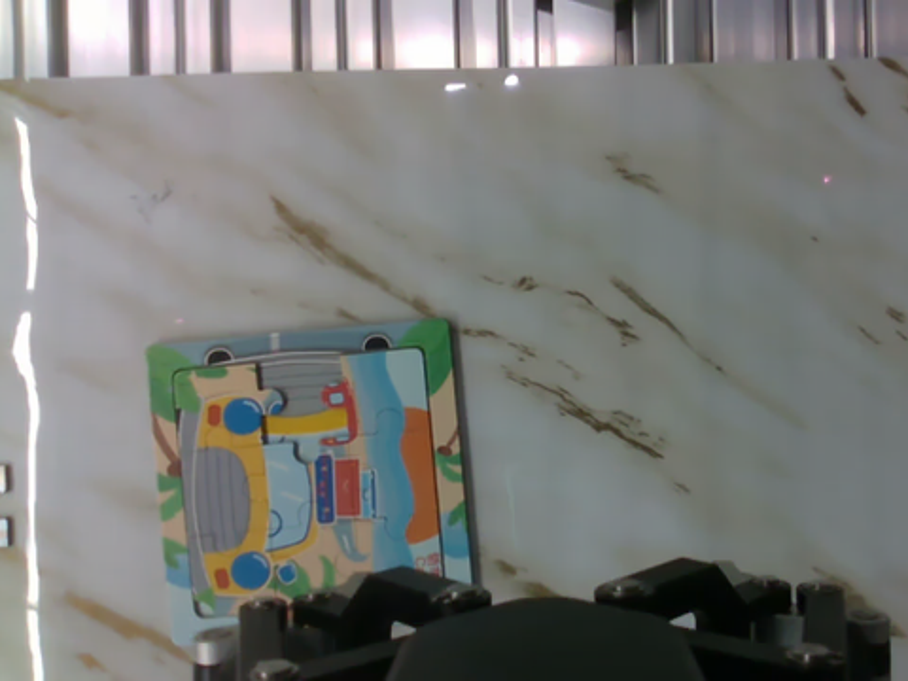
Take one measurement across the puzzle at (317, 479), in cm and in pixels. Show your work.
Actual span ≈ 14.6 cm
Endpoints: (162, 495), (461, 466)
Span in pixels = √((461 − 162)² + (495 − 466)²) = 300 px
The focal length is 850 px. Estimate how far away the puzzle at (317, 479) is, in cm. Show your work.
Depth = focal length × actual span ÷ span in pixels = 850 × 14.6 ÷ 300 = 41.4 cm
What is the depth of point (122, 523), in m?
0.420
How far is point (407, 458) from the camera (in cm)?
41.8
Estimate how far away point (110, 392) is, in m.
0.419
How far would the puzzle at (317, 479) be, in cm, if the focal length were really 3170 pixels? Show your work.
Depth = focal length × actual span ÷ span in pixels = 3170 × 14.6 ÷ 300 = 154.3 cm
